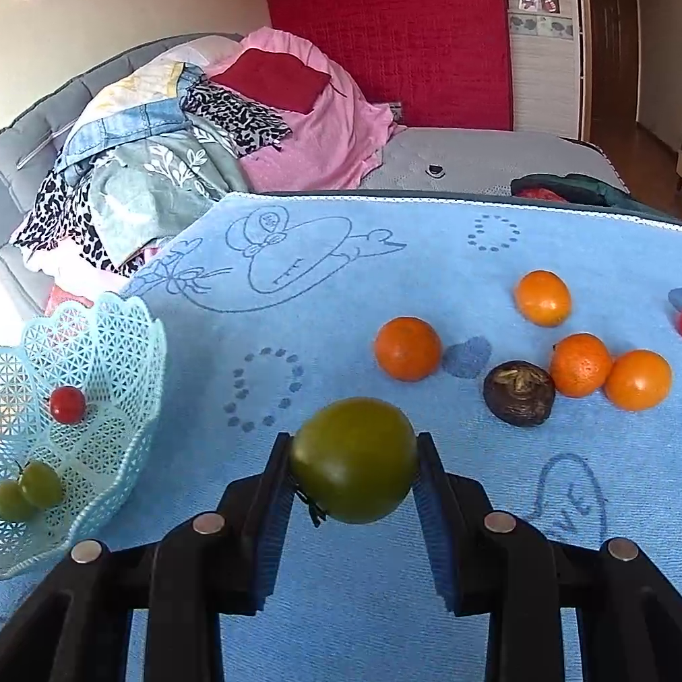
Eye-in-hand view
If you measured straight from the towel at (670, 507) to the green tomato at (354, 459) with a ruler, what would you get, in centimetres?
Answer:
18.7 centimetres
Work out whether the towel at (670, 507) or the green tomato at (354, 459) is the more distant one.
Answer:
the towel
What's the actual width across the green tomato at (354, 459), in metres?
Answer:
0.032 metres
